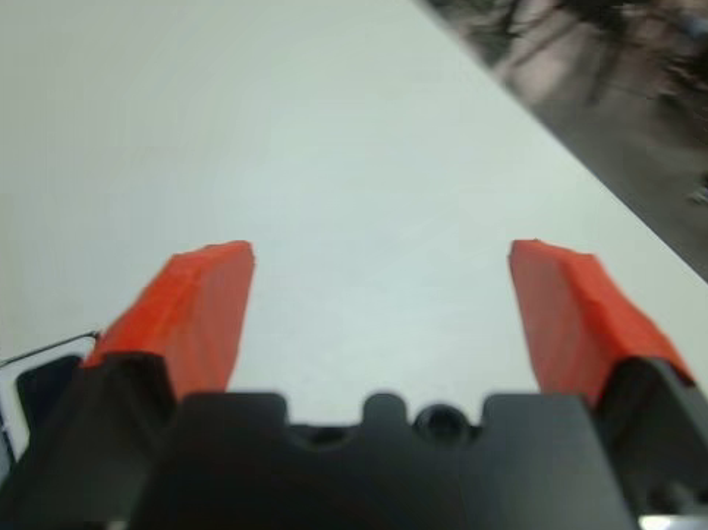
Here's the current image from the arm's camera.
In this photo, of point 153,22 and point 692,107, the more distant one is point 692,107.
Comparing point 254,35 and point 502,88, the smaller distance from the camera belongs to point 254,35.
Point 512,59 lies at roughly 100.0 inches from the camera.
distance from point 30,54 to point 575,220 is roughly 20.7 inches
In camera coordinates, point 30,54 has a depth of 14.9 inches.
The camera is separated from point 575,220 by 18.3 inches.
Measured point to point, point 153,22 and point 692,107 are 144.7 inches apart.
